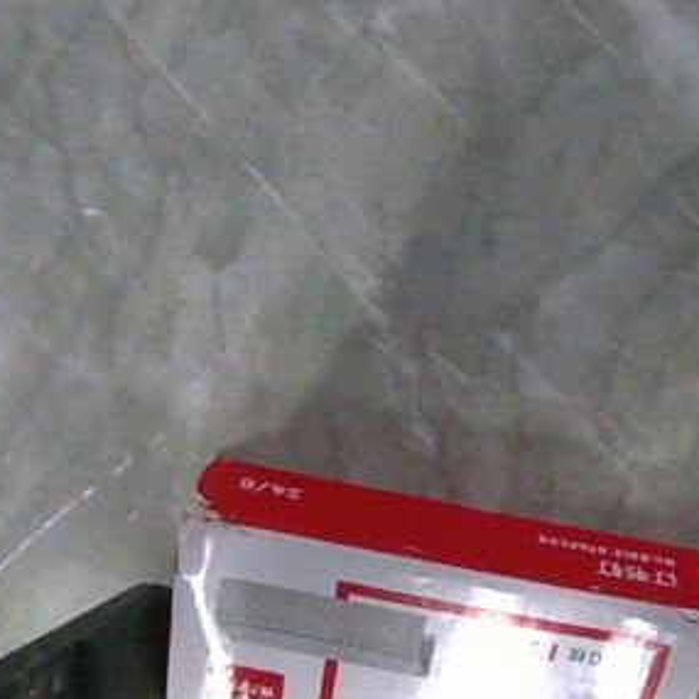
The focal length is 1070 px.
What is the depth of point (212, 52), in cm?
11.9
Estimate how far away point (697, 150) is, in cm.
12.2
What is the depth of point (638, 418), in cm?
13.8
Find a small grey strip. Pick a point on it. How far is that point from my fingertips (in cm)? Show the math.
Where the fingertips would meet: at (439, 619), depth ≈ 14.9 cm
Small grey strip: at (268, 614), depth ≈ 13.6 cm
Ahead = object depth - fingertip depth = 13.6 - 14.9 = -1.3 cm
Right of the fingertips ≈ -2.1 cm
Down from the fingertips ≈ -0.2 cm
Distance = √(ahead² + right² + down²) = √((-1.3)² + (-2.1)² + (-0.2)²) = 2.5 cm
